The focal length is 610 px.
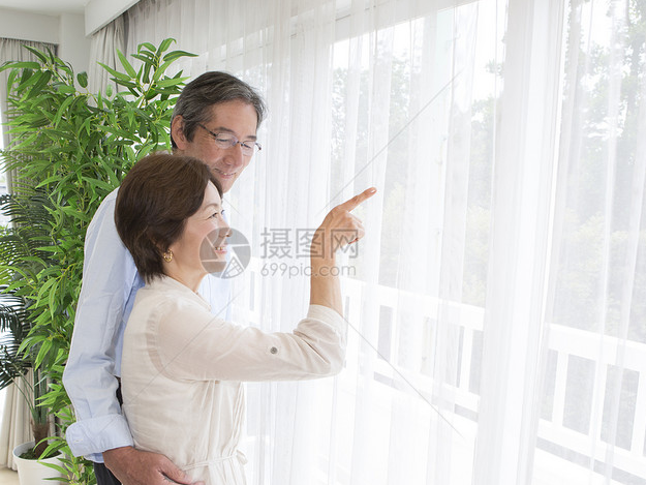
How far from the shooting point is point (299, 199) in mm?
1911

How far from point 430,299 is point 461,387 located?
8.5 inches

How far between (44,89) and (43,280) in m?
0.90

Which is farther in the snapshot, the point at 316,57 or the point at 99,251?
the point at 316,57

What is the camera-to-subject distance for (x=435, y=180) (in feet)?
4.83

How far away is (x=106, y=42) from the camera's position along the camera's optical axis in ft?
11.1

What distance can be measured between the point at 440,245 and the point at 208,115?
61 centimetres

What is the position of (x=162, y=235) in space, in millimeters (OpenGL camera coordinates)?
(-273, 12, -1019)

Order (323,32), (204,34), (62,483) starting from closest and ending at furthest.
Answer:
1. (323,32)
2. (204,34)
3. (62,483)

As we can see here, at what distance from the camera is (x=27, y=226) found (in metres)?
2.85

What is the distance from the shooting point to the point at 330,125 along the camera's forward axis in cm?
183

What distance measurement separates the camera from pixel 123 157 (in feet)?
6.62

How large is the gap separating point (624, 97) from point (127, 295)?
39.2 inches

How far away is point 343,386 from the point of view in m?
1.78

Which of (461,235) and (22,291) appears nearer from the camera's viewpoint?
(461,235)

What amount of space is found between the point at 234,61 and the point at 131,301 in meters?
1.38

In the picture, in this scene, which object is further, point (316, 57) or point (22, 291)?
point (22, 291)

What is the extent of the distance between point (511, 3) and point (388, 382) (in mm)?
942

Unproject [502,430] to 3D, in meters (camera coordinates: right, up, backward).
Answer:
(0.38, -0.39, -1.30)

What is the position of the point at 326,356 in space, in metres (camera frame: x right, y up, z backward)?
(0.00, -0.18, -0.97)

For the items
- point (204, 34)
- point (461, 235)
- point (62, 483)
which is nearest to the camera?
point (461, 235)

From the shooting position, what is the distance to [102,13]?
10.6 ft

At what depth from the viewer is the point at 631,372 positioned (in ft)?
3.62
